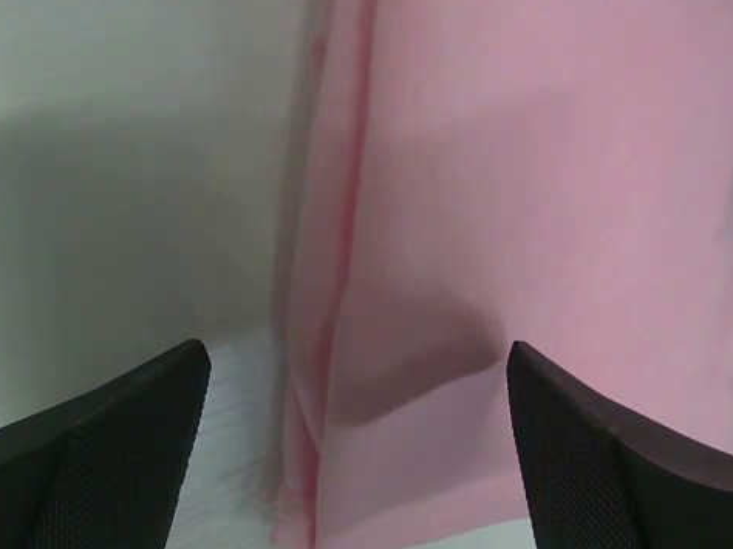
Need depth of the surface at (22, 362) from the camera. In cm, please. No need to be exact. Maybe 13 cm.
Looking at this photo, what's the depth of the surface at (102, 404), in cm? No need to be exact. It's about 10 cm away.
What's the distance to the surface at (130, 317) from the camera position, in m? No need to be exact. Roughly 0.14 m from the viewpoint.
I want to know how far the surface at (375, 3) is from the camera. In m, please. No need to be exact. Roughly 0.13 m from the viewpoint.
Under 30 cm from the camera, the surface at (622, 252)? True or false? True.
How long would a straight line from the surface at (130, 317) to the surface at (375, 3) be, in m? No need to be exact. Looks like 0.09 m.
